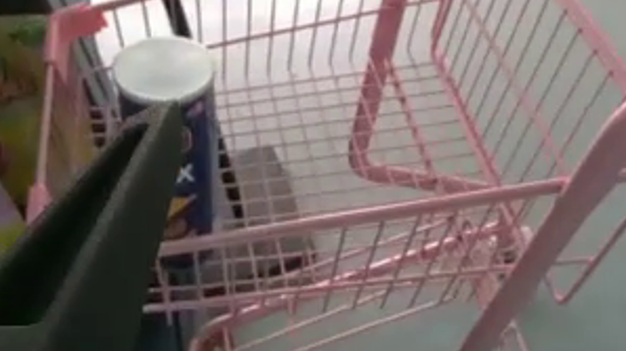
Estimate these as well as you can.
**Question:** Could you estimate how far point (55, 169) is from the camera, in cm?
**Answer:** approx. 59.1cm

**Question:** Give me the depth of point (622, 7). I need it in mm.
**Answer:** approx. 1773mm

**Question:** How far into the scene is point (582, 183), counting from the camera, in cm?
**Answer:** approx. 44.8cm

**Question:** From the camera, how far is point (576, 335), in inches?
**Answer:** approx. 48.8in

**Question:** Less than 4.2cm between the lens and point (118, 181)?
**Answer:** no

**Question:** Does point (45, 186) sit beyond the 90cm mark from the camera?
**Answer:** no

